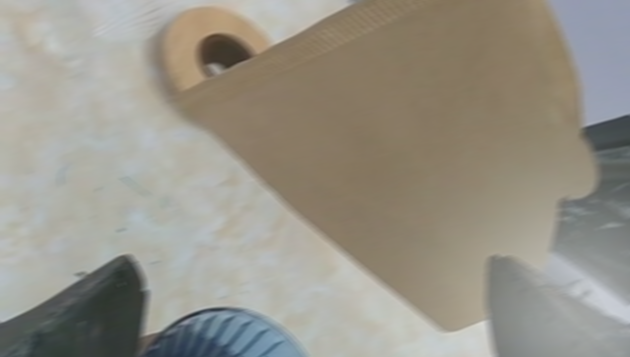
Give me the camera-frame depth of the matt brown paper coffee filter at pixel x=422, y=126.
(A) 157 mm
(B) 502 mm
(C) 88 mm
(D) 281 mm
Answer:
(A) 157 mm
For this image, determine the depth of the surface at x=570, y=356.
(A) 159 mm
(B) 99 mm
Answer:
(B) 99 mm
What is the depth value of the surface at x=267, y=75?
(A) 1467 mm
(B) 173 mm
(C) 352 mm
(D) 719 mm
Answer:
(B) 173 mm
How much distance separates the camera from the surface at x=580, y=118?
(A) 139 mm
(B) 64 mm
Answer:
(A) 139 mm
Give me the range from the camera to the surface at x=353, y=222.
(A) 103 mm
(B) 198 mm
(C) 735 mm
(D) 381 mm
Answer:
(B) 198 mm
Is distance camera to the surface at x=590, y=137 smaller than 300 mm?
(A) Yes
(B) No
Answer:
(A) Yes
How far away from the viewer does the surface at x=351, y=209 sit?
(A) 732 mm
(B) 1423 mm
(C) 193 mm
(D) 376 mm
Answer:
(C) 193 mm
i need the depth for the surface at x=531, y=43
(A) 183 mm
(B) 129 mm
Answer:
(B) 129 mm
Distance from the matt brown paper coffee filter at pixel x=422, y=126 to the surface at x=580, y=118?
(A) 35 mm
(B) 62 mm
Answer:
(A) 35 mm
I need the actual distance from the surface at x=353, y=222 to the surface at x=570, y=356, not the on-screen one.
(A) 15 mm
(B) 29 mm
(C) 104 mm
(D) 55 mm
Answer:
(C) 104 mm
